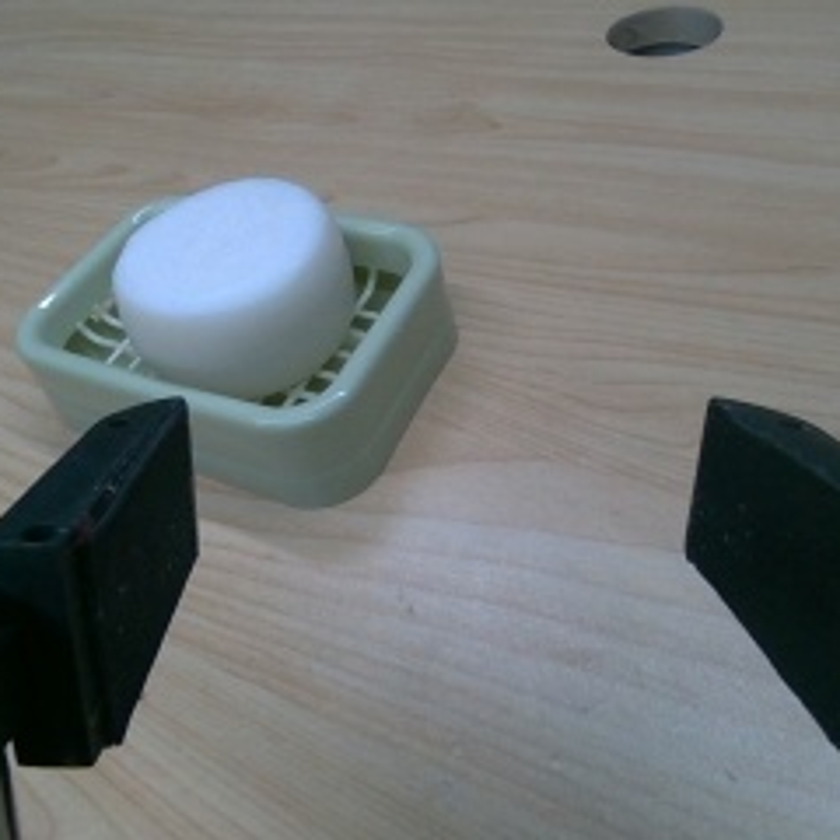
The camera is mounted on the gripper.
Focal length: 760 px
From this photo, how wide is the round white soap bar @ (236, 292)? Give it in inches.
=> roughly 2.4 in
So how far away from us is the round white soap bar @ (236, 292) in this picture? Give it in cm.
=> roughly 19.4 cm
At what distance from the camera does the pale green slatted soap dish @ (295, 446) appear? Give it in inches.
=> roughly 7.5 in
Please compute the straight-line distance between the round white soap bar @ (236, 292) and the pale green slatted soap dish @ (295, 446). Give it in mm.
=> roughly 42 mm
